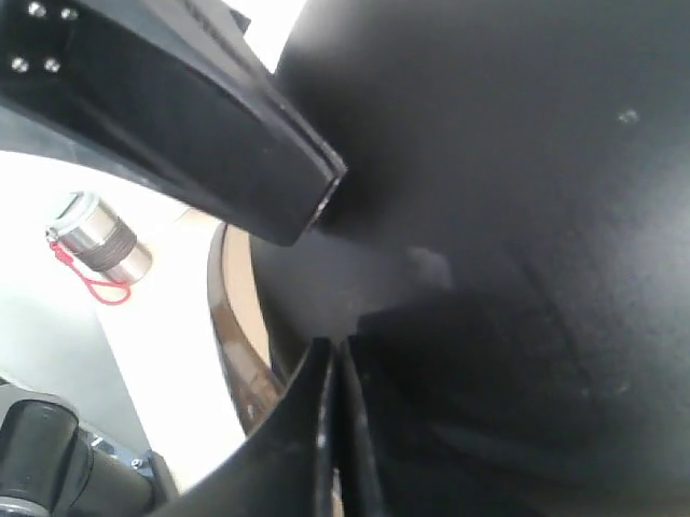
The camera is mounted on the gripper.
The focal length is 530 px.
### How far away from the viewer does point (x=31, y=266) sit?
77 centimeters, roughly.

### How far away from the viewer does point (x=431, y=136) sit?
11 centimeters, roughly.

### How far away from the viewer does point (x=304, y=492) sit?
6 centimeters, roughly.

